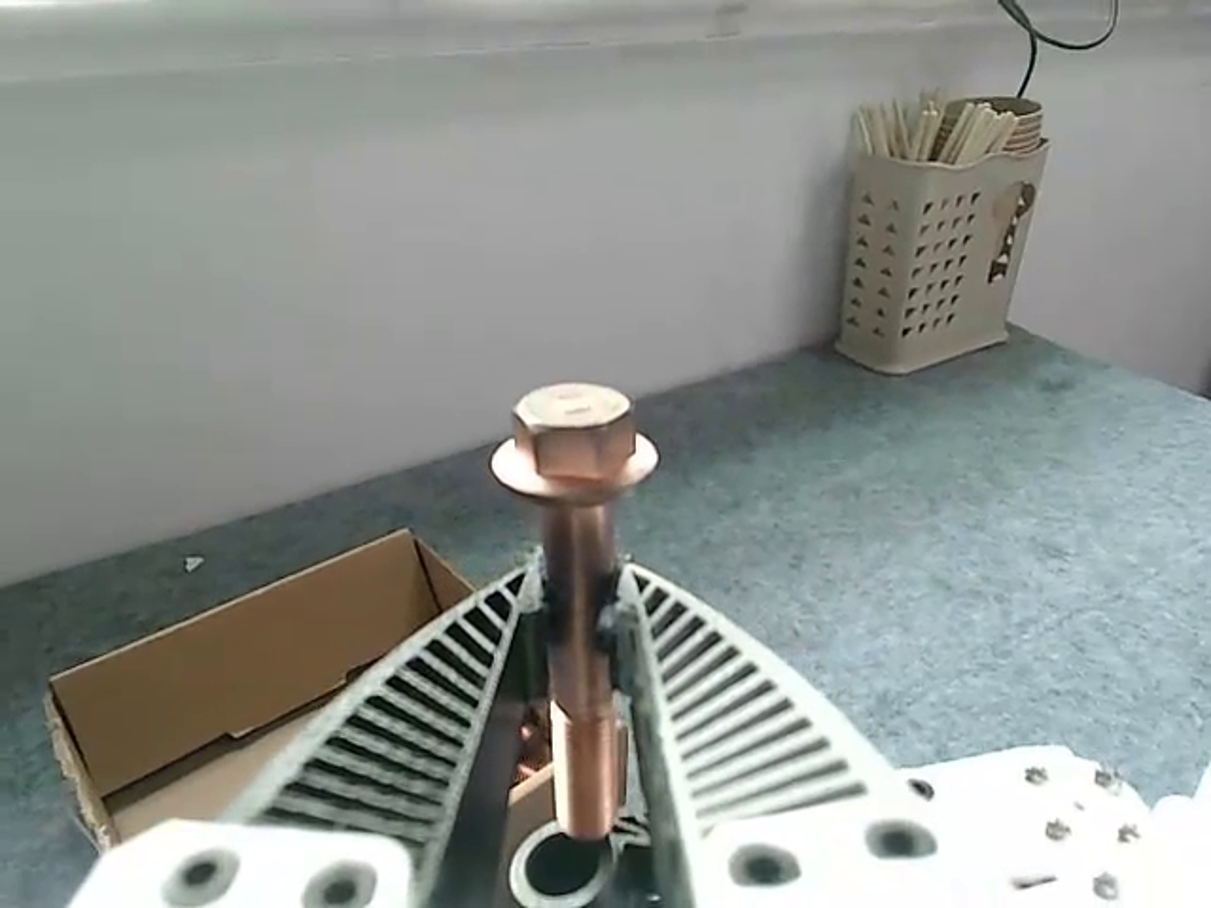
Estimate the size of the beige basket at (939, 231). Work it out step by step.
Physical size ~ 15.2 cm
Opposite edges: (930, 364), (950, 166)
Size in the image = sqrt((950 - 930)**2 + (364 - 166)**2) = 199 px
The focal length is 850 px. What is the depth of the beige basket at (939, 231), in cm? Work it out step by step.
Depth = focal length * physical size / size in the image = 850 * 15.2 / 199 = 64.9 cm
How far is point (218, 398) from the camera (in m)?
0.47
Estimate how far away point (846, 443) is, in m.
0.57
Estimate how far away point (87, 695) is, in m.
0.32
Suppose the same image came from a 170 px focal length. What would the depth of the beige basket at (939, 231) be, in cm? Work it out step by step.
Depth = focal length * physical size / size in the image = 170 * 15.2 / 199 = 13.0 cm
